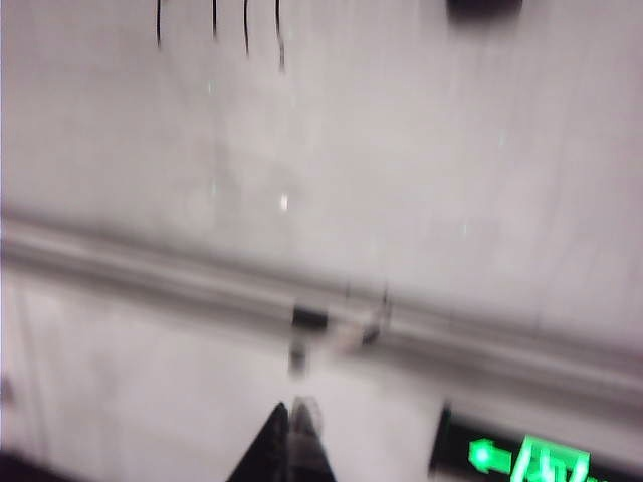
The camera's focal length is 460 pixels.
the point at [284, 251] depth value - 453 mm
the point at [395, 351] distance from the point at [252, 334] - 127 mm
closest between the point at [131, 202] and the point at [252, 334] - the point at [252, 334]
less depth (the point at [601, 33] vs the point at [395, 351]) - the point at [601, 33]
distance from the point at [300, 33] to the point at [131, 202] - 259 mm
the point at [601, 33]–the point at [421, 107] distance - 125 mm
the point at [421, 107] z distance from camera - 358 mm
